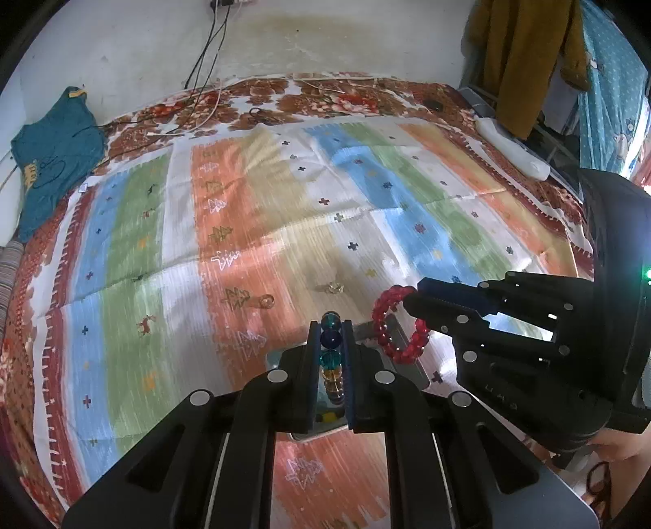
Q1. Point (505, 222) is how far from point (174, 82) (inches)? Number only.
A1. 45.9

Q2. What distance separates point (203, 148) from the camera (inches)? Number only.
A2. 20.3

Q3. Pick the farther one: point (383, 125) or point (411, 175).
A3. point (383, 125)

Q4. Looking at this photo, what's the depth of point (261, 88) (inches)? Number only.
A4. 27.7

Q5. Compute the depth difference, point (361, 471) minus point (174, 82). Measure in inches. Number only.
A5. -15.8

